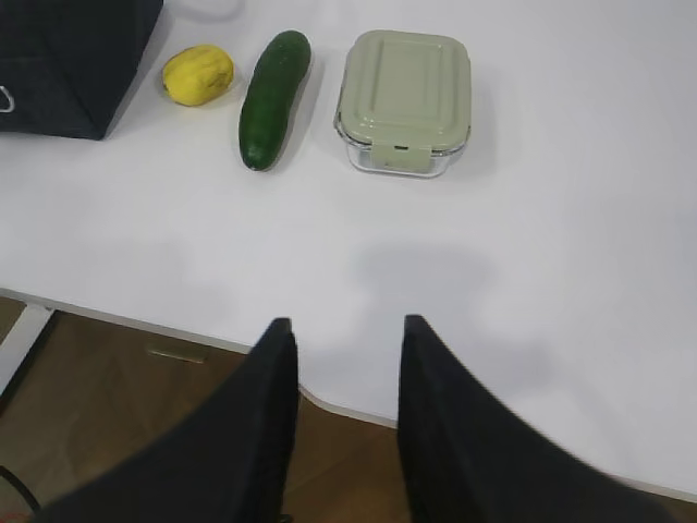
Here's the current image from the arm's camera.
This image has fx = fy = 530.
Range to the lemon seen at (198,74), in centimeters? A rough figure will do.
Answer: 46
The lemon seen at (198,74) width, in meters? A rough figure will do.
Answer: 0.07
